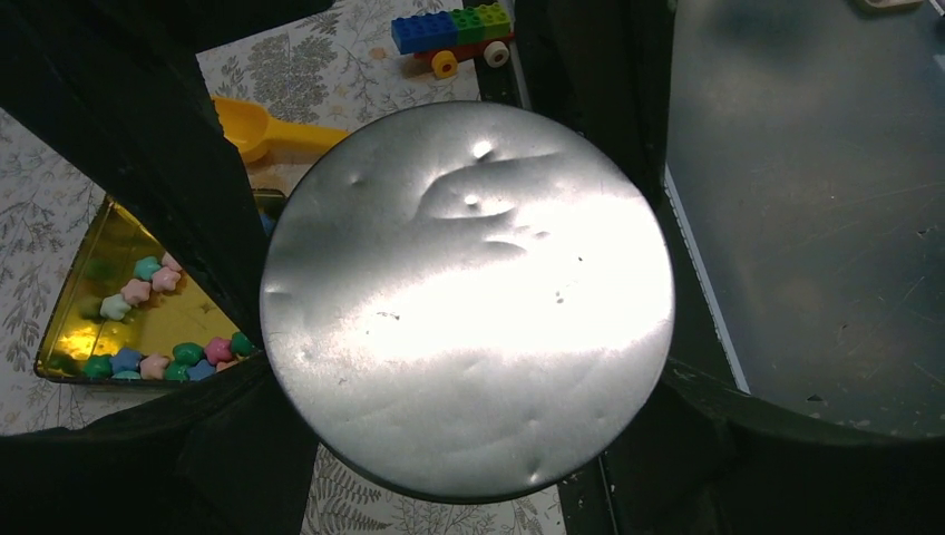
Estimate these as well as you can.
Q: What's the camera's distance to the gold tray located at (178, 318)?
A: Looking through the camera, the gold tray located at (178, 318) is about 42.6 cm away.
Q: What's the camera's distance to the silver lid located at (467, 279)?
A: Looking through the camera, the silver lid located at (467, 279) is about 9.4 cm away.
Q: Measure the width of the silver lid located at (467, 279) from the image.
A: The real width of the silver lid located at (467, 279) is roughly 8.1 cm.
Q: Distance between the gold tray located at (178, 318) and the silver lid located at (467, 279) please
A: The estimated distance from the silver lid located at (467, 279) to the gold tray located at (178, 318) is 42.7 cm.
